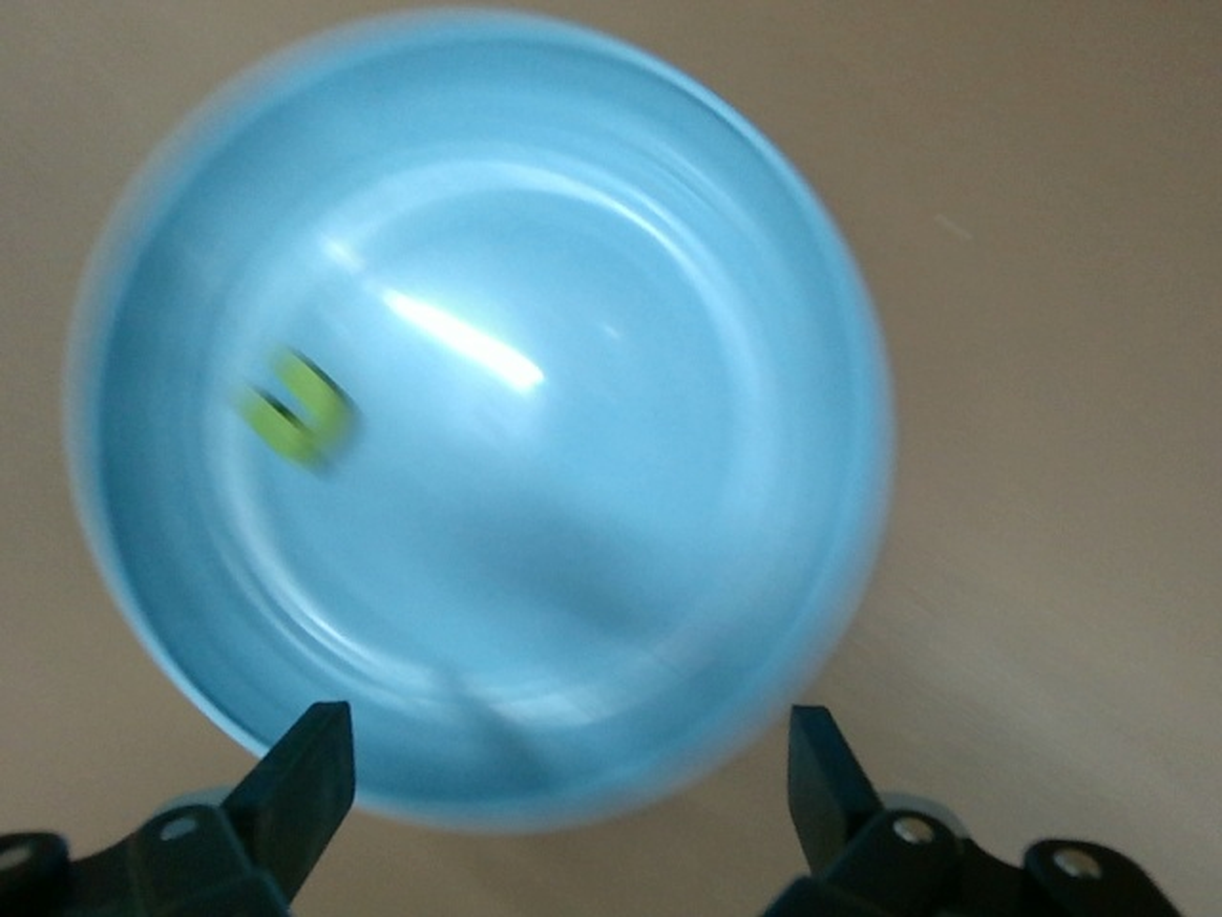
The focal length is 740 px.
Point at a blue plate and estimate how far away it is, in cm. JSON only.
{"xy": [482, 419], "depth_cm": 20.3}
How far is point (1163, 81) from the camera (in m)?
0.207
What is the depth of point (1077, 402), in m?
0.209
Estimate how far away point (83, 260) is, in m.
0.203
